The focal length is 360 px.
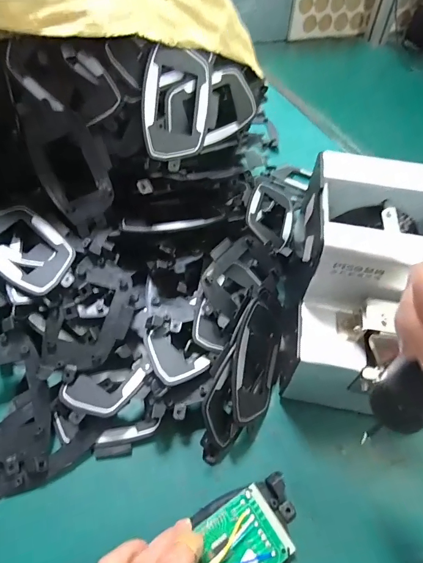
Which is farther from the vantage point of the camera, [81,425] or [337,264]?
[81,425]

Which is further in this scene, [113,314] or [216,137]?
[216,137]

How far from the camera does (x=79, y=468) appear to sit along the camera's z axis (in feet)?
0.950

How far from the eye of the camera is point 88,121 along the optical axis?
319 millimetres

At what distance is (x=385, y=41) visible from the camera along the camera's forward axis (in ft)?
2.919

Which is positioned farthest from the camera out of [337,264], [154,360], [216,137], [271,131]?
[271,131]

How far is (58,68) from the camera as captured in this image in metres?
0.318

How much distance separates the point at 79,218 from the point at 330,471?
31.5cm

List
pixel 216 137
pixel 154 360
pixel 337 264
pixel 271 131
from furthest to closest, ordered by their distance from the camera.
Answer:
1. pixel 271 131
2. pixel 216 137
3. pixel 154 360
4. pixel 337 264

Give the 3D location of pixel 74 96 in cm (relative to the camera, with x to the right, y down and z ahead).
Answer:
(-12.4, -16.7, 32.8)

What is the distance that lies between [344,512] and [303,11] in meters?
1.003

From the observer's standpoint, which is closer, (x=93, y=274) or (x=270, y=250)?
(x=93, y=274)

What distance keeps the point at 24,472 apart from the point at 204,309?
0.189 meters

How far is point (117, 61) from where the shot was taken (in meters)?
0.317

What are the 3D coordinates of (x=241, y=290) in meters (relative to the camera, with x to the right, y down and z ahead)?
(0.029, 0.009, 0.359)

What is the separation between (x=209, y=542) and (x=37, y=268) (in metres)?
0.257

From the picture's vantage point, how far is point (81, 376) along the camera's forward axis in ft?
1.001

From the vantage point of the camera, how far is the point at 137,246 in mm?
347

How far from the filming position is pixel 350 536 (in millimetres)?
275

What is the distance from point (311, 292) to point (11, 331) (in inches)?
10.10

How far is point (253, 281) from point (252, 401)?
116mm

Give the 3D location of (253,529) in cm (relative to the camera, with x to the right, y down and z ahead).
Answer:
(3.1, 18.0, 26.3)

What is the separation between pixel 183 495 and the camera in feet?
0.942
